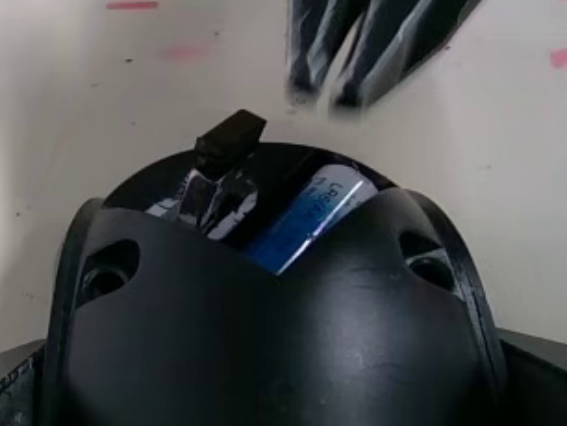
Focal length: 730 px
[request] Identify the one closer to the camera: the point at [15, 362] or the point at [349, 171].
(A) the point at [349, 171] (B) the point at [15, 362]
[reply] (B) the point at [15, 362]
[request] Seen from the camera, which is farther off, the battery @ [314, 215] or the point at [566, 45]?
(A) the battery @ [314, 215] (B) the point at [566, 45]
[reply] (B) the point at [566, 45]
[request] Tell me whether the point at [325, 282] is closer to the camera than the point at [43, 2].
(A) Yes (B) No
[reply] (A) Yes
[request] camera to the point at [467, 388] distance pls
(A) 16.2 centimeters (B) 8.7 centimeters
[reply] (B) 8.7 centimeters
[request] Determine the distance from the point at [312, 213] to the point at [43, 2].
(A) 16.2 centimeters (B) 10.3 centimeters (C) 39.9 centimeters (D) 25.4 centimeters
[reply] (B) 10.3 centimeters
[request] depth of the point at [312, 213]
(A) 6.1 centimeters (B) 26.6 centimeters (C) 16.3 centimeters (D) 10.0 centimeters
[reply] (D) 10.0 centimeters
[request] How far apart, point to point, are the battery @ [314, 215] and the point at [467, 388]?
(A) 2.9 centimeters (B) 1.9 centimeters
[reply] (A) 2.9 centimeters
